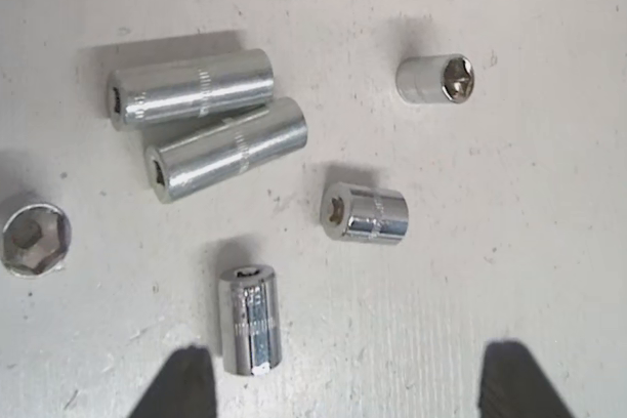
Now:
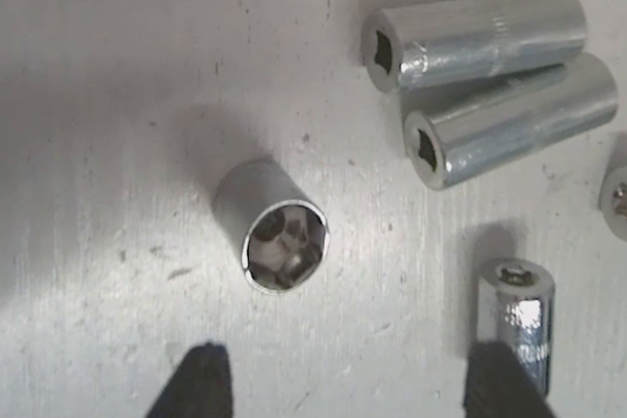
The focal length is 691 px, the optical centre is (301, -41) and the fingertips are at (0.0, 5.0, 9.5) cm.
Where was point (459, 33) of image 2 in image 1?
[172, 83]
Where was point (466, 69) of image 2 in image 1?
[181, 109]
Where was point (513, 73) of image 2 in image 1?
[222, 112]
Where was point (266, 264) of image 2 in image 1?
[26, 264]
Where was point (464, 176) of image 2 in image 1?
[188, 190]
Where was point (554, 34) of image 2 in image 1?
[250, 82]
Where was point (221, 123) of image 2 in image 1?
out of view
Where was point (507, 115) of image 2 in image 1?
[219, 143]
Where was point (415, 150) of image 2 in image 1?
[154, 179]
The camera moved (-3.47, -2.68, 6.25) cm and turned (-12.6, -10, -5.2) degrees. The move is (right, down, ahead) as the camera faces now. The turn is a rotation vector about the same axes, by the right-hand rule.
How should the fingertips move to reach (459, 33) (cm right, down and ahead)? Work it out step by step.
In image 1: (172, 83)
Lens distortion: small
With the camera's turn undone = (172, 83) rotated by (12.6, 10, 5.2) degrees = (292, -78)
Shift in x = 292 - 459 = -167 px
Pixels from centre = 292 - 301 = -9 px
Depth = (focal length · move right - pixels from centre · move ahead) / shift = (691 · (-3.47) - (-9) · 6.25) / (-167) = (-2397.77 - (-56.25)) / (-167) = -2341.52 / (-167) = 14.0 cm
Right of the camera = (x - centre x) · depth / focal length = (459 - 301) · 14.0 / 691 = 3.2 cm
Down from the camera = (y - centre y) · depth / focal length = (33 - (-41)) · 14.0 / 691 = 1.5 cm
From the fingertips = (right, down, depth) - fingertips = (3.2, 1.5, 14.0) - (0.0, 5.0, 9.5) = (3.2, -3.5, 4.5) cm
If I closed now, would that point be between the fingertips? no
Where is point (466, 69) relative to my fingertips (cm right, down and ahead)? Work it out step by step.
In image 1: (181, 109)
Lens distortion: small
With the camera's turn undone = (181, 109) rotated by (12.6, 10, 5.2) degrees = (299, -52)
Shift in x = 299 - 466 = -167 px
Pixels from centre = 299 - 301 = -2 px
Depth = (focal length · move right - pixels from centre · move ahead) / shift = (691 · (-3.47) - (-2) · 6.25) / (-167) = (-2397.77 - (-12.5)) / (-167) = -2385.27 / (-167) = 14.3 cm
Right of the camera ≈ 3.4 cm
Down from the camera ≈ 2.1 cm
From the fingertips = (right, down, depth) - fingertips = (3.4, 2.1, 14.3) - (0.0, 5.0, 9.5) = (3.4, -2.9, 4.8) cm
If I closed now, would that point be between the fingertips? no
